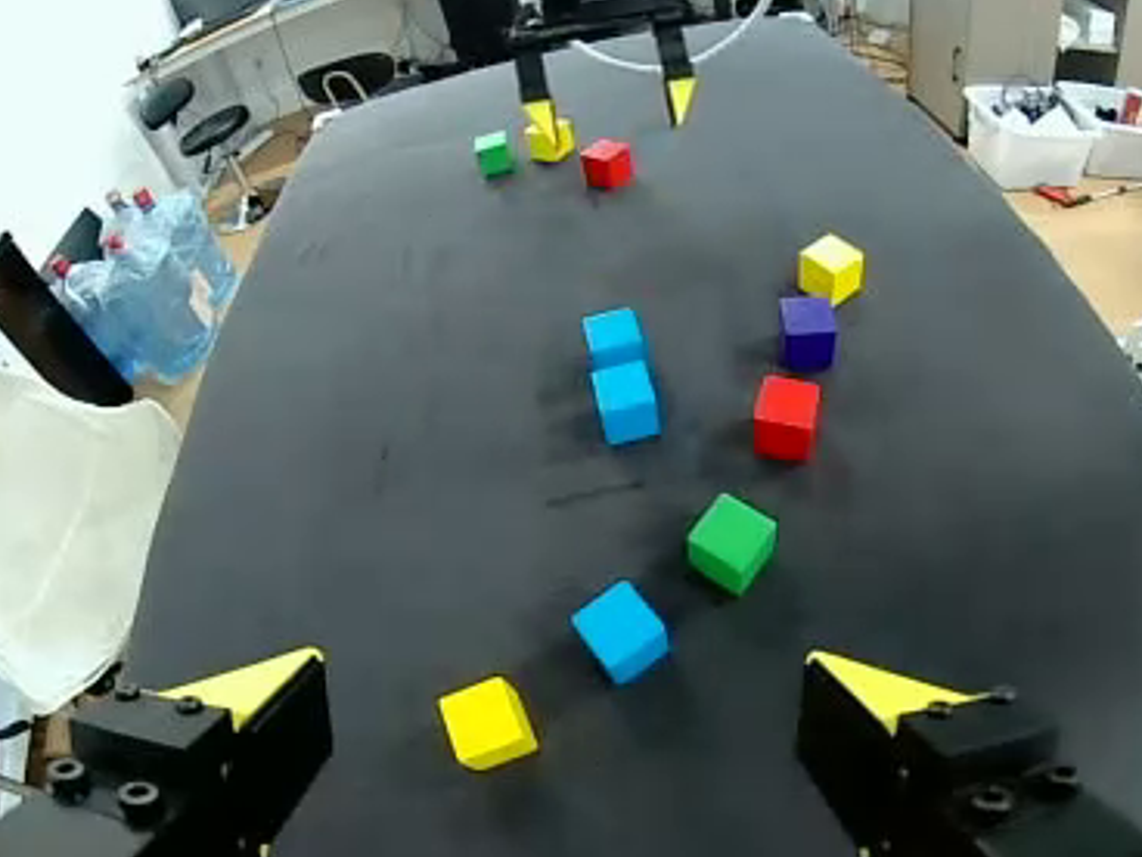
- depth reading for the yellow cube at (491,725): 25.1 centimeters.
- the blue cube at (622,631) distance from viewpoint: 26.6 centimeters.
- the blue cube at (622,631) ↔ the yellow cube at (491,725) distance: 6.8 centimeters.
- the blue cube at (622,631)_width: 3.3 centimeters.
